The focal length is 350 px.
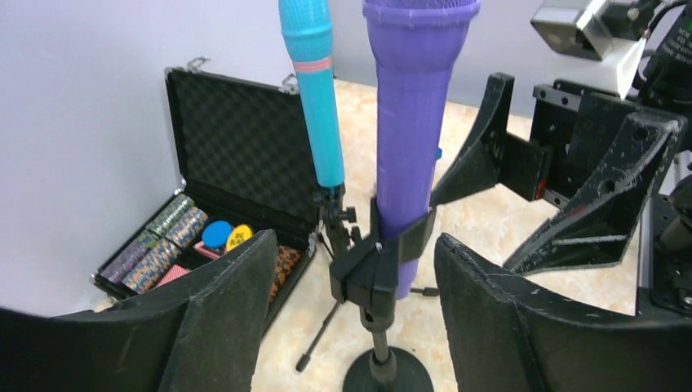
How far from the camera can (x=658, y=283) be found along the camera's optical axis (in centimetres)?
46.2

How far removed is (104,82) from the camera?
0.499 meters

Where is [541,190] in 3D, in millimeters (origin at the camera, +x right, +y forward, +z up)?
(160, 295, 5)

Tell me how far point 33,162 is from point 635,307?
0.807m

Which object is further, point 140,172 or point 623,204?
point 140,172

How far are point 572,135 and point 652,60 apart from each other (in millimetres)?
83

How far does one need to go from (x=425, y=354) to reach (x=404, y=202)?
0.321 m

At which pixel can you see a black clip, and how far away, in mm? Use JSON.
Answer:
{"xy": [379, 262], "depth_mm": 194}

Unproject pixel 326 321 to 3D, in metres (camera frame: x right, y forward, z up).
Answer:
(-0.035, 0.486, -0.173)

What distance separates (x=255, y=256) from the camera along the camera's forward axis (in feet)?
0.399

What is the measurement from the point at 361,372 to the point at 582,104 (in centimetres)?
37.1

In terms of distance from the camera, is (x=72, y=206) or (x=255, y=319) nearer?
(x=255, y=319)

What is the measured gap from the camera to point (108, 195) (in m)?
0.554

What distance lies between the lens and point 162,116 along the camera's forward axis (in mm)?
596

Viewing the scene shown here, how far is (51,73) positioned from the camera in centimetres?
44.2

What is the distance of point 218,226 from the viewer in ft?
1.932

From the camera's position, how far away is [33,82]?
429mm

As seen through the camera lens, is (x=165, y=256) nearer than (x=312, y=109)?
No
